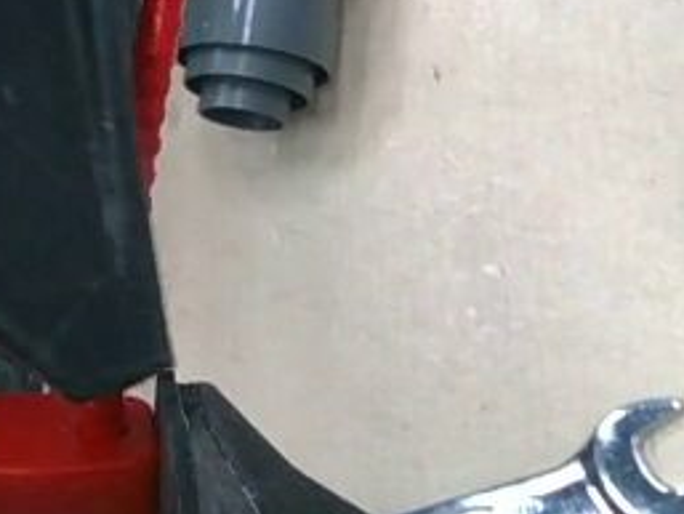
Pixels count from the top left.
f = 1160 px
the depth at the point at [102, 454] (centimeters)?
Roughly 13.7 cm.
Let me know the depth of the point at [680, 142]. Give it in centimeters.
It's roughly 35.4 cm from the lens.
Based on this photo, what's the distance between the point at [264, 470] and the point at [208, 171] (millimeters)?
Around 327 mm, point to point.
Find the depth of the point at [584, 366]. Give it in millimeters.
It's about 352 mm away.
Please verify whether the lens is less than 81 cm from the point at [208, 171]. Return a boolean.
True
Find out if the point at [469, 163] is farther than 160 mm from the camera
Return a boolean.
True
